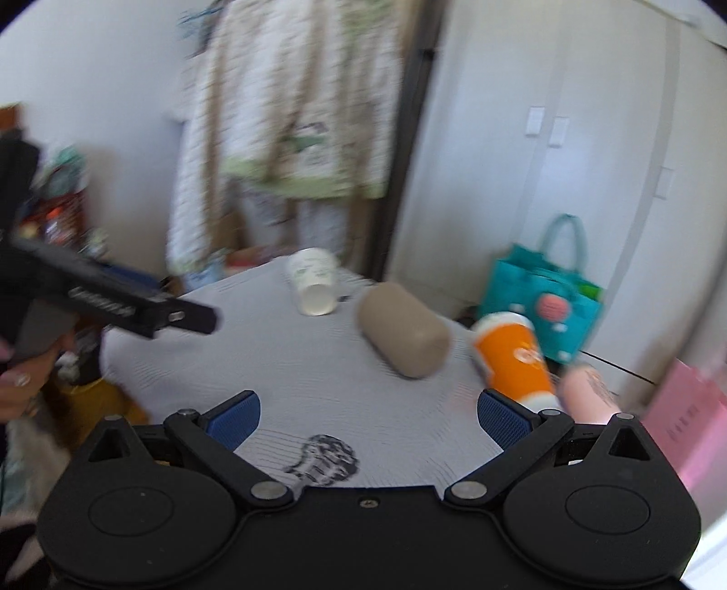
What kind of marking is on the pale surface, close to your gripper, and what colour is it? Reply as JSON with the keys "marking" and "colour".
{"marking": "printed graphic", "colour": "black"}
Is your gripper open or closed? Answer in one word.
Open
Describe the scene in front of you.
Your two black gripper fingers with blue inner pads are in front of a pale surface holding several roughly cylindrical items in white, beige, orange and pink. Behind it are hanging clothes, a teal handbag and white cabinet doors, with a pink bag at the right. At the left, a hand is holding a dark device that reaches into view.
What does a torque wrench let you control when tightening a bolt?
How much turning force is applied
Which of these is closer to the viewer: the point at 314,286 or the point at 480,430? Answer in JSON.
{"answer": "point at 480,430"}
